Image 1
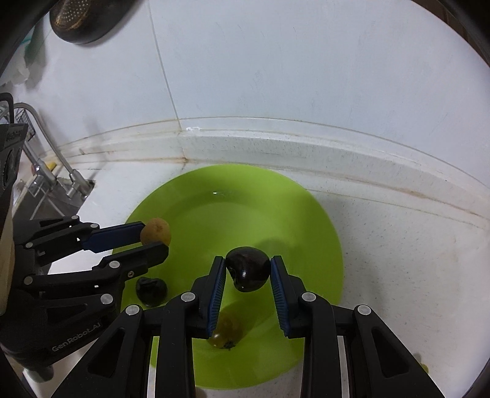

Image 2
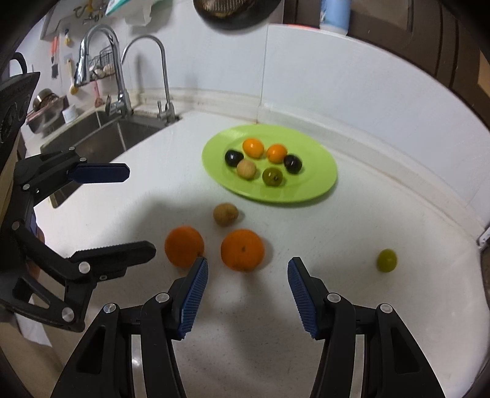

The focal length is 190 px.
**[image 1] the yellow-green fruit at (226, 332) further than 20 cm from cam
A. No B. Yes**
A.

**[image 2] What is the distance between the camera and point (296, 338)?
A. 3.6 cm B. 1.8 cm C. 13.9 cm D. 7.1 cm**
C.

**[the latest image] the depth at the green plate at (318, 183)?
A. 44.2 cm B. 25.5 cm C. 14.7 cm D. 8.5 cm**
B.

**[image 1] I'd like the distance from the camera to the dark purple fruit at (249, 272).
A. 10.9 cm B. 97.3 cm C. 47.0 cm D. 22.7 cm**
A.

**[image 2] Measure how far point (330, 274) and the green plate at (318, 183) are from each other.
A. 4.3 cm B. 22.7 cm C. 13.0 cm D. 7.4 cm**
C.

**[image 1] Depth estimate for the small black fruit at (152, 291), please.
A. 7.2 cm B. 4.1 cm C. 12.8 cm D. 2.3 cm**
C.

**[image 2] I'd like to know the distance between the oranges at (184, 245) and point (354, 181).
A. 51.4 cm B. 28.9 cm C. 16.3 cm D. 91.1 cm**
B.

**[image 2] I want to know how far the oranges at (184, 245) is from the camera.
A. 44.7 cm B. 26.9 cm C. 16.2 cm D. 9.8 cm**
C.

